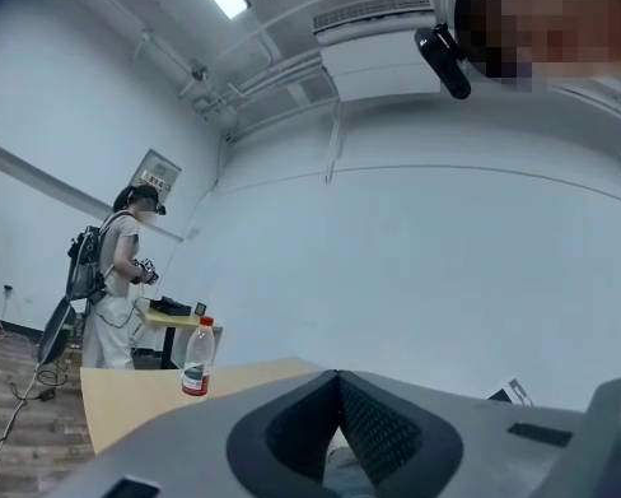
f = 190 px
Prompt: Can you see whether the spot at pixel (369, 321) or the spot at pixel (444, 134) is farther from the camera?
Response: The spot at pixel (444, 134).

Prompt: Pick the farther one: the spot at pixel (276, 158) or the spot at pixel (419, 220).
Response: The spot at pixel (276, 158).

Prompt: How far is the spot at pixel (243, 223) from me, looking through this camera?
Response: ~1.86 meters.

